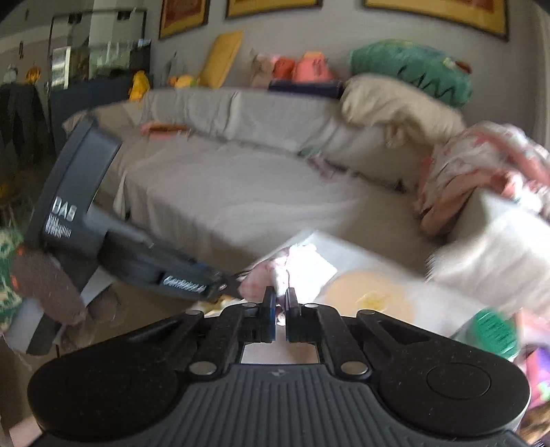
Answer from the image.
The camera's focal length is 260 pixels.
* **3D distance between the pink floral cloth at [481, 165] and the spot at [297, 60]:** 1076 millimeters.
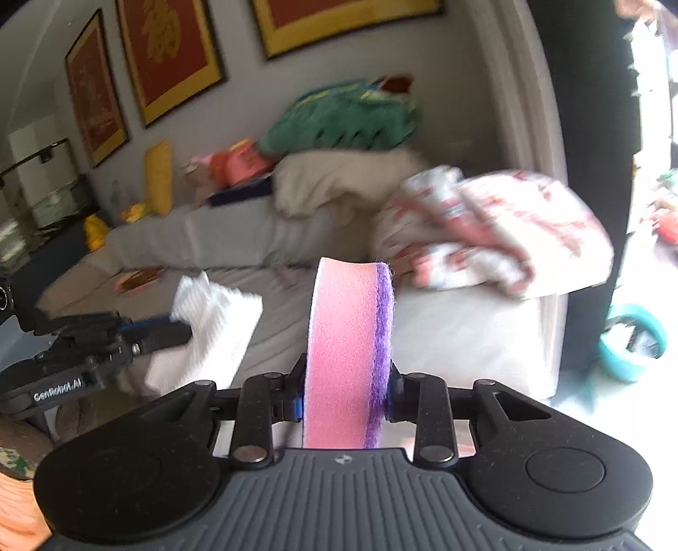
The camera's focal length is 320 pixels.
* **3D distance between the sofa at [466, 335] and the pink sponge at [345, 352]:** 362 millimeters.
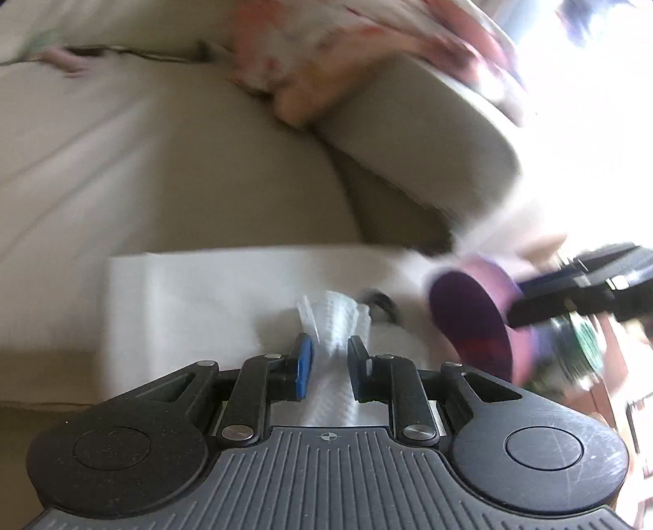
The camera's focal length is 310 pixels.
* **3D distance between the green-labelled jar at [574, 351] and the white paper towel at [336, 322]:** 186 millimeters.
